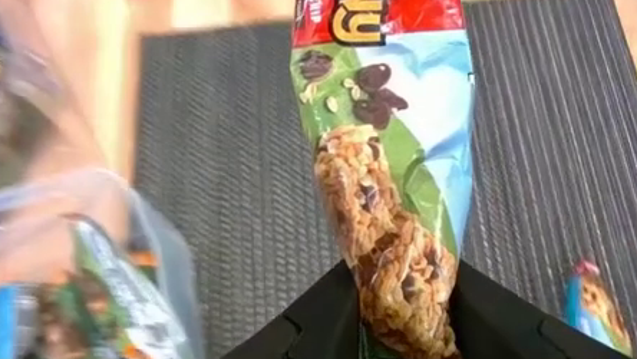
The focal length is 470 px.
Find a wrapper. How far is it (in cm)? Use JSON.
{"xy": [380, 62], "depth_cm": 9.8}
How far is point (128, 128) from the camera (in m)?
0.332
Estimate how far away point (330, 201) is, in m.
0.096
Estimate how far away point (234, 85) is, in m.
0.338
